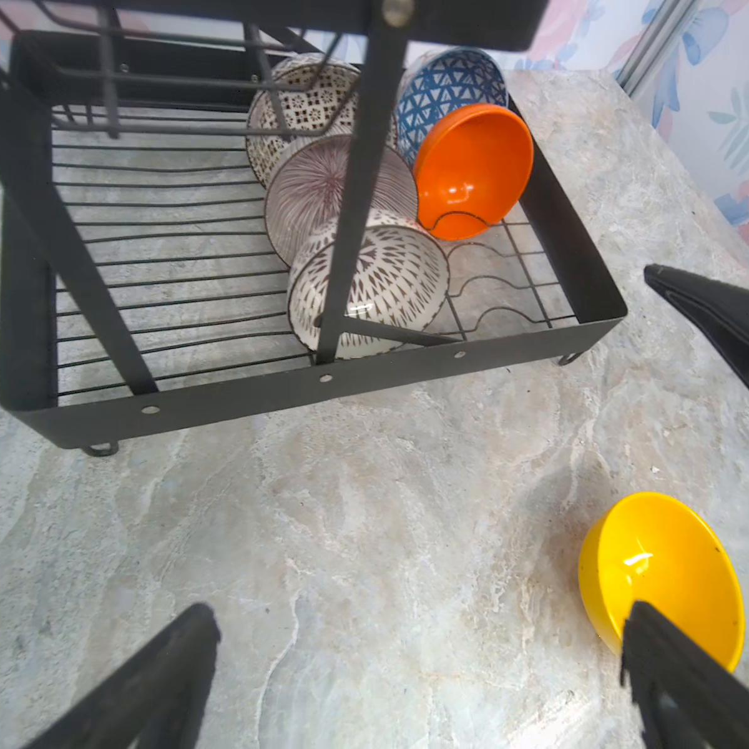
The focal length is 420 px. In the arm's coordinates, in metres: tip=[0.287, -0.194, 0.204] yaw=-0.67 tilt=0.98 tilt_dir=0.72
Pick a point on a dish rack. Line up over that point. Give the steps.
Dish rack: at (247, 395)
Going straight down, the gripper lands at: (334, 626)
Gap right in the picture ≈ -0.066 m
Gap up in the picture ≈ 0.114 m
Picture right, in the arm's axes = (cos(yaw), sin(yaw)) = (cos(-0.67), sin(-0.67)) = (0.784, -0.621)
Picture up, in the arm's axes = (-sin(yaw), cos(yaw)) = (0.621, 0.784)
Move = gap right × picture right + gap up × picture up = -0.066 × (0.784, -0.621) + 0.114 × (0.621, 0.784) = (0.019, 0.130) m
Goal = tip + move = (0.287, -0.194) + (0.019, 0.130) = (0.306, -0.064) m
Distance to move = √(0.019² + 0.130²) = 0.131 m
Lined up already (within 0.02 m)? 0.131 ≥ 0.02, so no
